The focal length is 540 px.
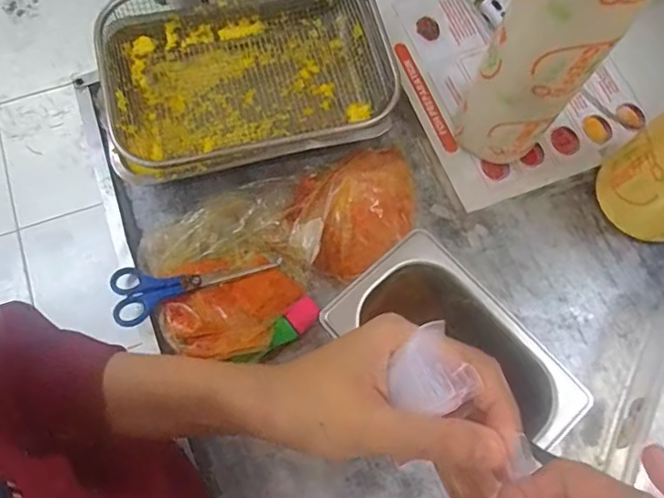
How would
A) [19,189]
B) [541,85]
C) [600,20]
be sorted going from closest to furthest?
[600,20]
[541,85]
[19,189]

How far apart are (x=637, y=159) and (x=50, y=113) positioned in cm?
144.4

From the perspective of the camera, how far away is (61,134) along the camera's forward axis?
1.423 metres

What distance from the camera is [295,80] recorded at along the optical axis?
0.613m

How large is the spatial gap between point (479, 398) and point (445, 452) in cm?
2.6

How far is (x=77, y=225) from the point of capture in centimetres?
142.3

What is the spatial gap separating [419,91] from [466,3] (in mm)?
144

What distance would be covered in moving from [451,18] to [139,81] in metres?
0.376

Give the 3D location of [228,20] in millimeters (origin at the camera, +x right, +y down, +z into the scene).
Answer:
(-117, -257, 608)

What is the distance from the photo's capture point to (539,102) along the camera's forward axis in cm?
48.6

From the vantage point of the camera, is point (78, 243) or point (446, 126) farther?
point (78, 243)

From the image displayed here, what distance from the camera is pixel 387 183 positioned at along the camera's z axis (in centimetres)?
54.3

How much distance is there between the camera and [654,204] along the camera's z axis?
52.9 centimetres

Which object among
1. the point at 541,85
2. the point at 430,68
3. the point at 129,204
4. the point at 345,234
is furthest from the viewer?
the point at 430,68

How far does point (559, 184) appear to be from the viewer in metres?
0.598

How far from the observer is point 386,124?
0.556m

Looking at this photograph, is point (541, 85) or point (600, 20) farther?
point (541, 85)

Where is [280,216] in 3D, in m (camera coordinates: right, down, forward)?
(-0.053, -0.033, 0.546)

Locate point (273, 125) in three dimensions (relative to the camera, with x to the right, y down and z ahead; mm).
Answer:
(-66, -136, 598)

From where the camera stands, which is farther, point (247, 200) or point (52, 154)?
point (52, 154)

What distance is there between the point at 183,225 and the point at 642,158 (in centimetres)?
44.6

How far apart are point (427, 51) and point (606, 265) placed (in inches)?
12.22

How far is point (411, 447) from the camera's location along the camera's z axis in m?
0.224
